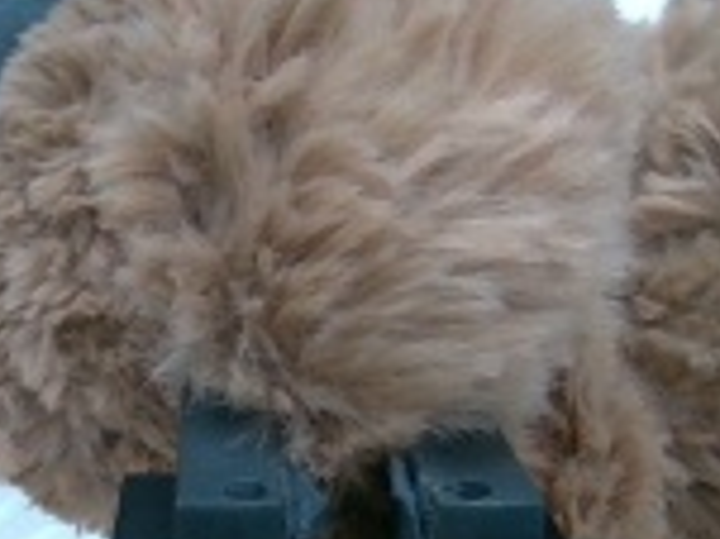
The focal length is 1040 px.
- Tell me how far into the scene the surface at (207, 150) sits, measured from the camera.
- around 10.0 cm
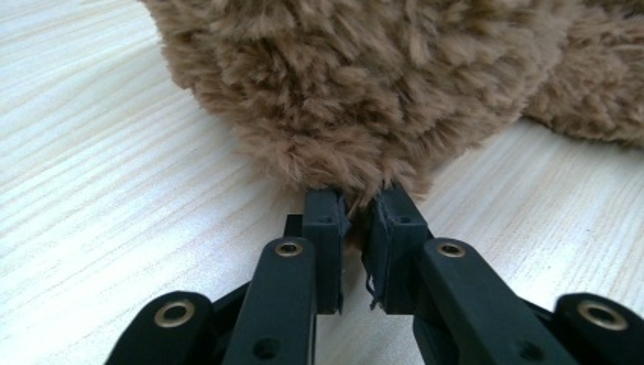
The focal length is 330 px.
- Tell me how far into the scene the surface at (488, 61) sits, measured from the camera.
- around 7.8 cm
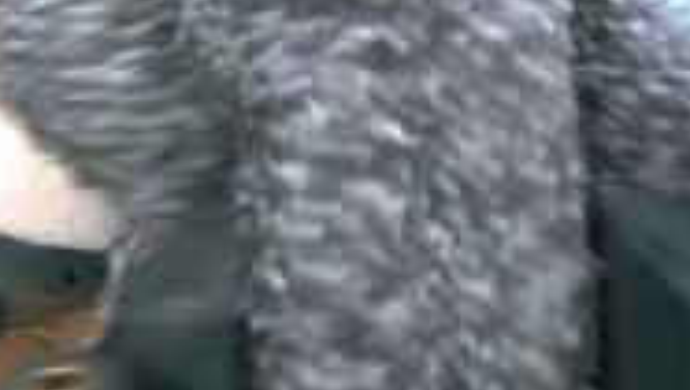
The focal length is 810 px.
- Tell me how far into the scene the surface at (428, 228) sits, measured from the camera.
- around 8.3 cm
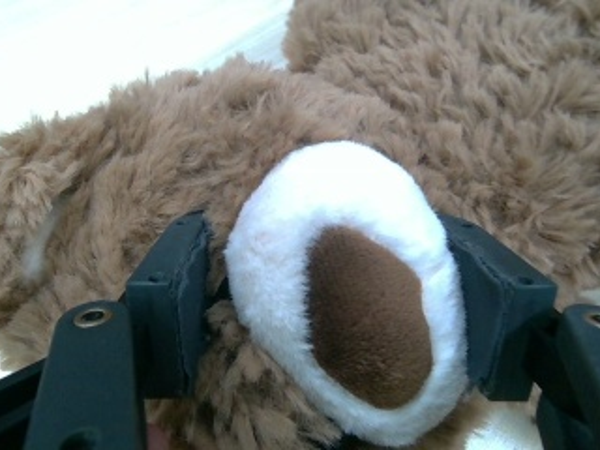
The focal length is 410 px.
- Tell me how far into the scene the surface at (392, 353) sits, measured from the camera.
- around 8.3 cm
